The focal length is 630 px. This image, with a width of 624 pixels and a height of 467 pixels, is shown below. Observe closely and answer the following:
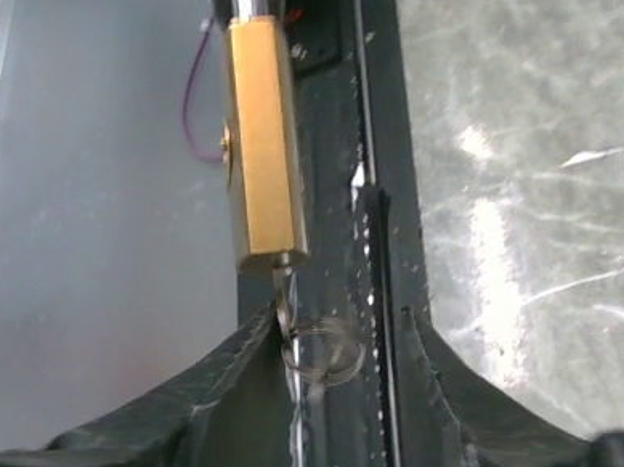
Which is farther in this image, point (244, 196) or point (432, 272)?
point (432, 272)

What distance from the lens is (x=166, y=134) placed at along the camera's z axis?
24.49 inches

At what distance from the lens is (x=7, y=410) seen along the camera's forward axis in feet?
2.012

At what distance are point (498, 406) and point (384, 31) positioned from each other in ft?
1.583

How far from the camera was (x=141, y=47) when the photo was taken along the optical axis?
0.693m

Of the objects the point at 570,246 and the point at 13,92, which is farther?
the point at 13,92

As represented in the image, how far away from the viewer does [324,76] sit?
540 mm

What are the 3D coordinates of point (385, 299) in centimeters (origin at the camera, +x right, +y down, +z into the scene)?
(5.3, 4.7, 44.3)

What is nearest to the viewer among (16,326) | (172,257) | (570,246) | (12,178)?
(570,246)

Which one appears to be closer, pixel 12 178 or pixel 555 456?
pixel 555 456

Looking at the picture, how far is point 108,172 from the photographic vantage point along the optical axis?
2.132 ft

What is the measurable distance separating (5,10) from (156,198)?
0.488 m

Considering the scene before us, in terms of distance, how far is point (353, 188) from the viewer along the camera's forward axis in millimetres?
485

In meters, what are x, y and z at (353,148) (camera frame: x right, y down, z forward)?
(0.033, -0.067, 0.498)

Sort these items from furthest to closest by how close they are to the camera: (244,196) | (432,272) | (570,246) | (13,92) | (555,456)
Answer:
(13,92) → (432,272) → (570,246) → (244,196) → (555,456)

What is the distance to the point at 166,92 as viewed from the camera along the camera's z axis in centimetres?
64.4

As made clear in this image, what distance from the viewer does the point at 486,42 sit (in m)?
0.466

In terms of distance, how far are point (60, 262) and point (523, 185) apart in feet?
1.500

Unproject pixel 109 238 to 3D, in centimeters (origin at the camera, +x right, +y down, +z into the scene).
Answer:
(-19.0, 0.5, 61.4)

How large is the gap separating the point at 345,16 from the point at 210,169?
7.02 inches

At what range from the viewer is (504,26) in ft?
1.519

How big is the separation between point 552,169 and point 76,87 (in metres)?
0.551

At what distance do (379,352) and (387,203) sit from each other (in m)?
0.113
